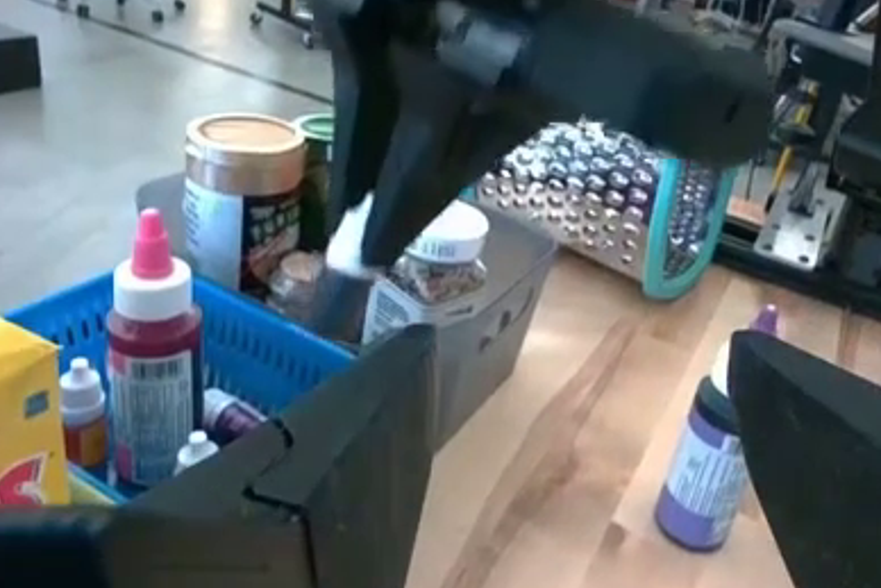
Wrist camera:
If a line-scan sensor read this frame column by column starting from the left edge, which would it capture first, the white cap @ (450,241) or the bottle @ (153,323)?
A. the bottle
B. the white cap
Answer:
A
If this photo were printed as a transparency, would the bottle @ (153,323) appear on the right or left when viewed face-up?
A. right
B. left
Answer:
B
